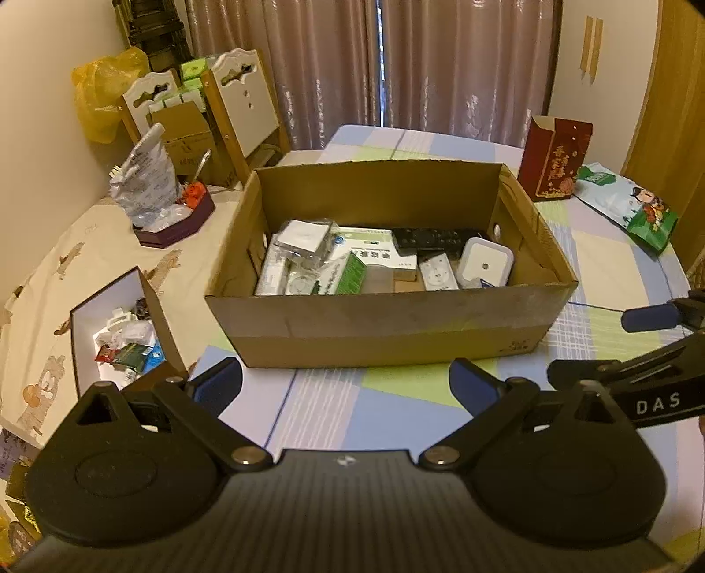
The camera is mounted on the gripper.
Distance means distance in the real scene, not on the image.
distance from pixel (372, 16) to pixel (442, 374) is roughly 1.484 meters
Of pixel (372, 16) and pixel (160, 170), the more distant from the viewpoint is pixel (372, 16).
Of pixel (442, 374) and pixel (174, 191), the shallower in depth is pixel (442, 374).
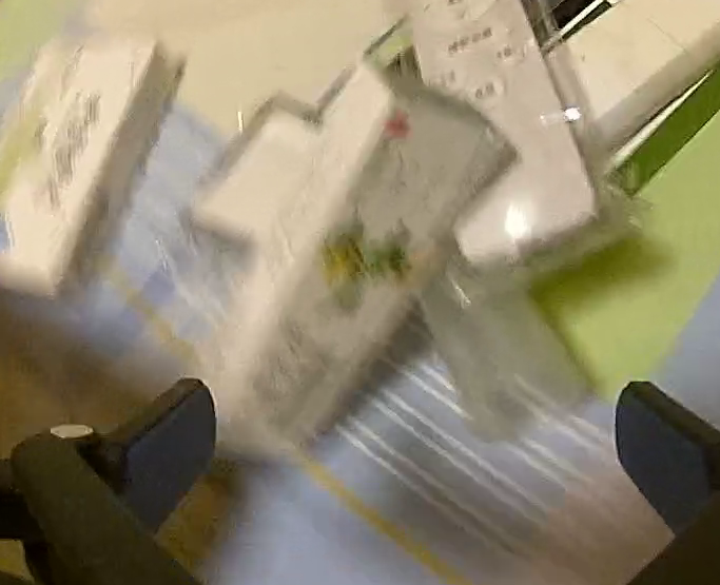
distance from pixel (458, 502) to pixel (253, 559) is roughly 0.071 meters
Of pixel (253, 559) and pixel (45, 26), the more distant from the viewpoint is pixel (45, 26).
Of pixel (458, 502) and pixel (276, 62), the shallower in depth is pixel (458, 502).
